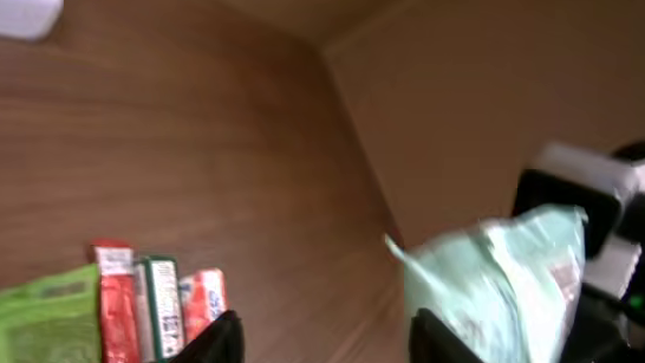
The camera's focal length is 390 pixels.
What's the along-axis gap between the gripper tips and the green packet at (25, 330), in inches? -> Approximately 4.4 in.
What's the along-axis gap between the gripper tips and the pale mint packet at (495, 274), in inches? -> Approximately 1.1 in.
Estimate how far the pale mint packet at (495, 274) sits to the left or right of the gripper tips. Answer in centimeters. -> Right: 5.4 cm.
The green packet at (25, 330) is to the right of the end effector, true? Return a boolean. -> False
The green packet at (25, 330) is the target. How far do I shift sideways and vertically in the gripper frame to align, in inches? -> Left: 7.8 in, down: 4.6 in.
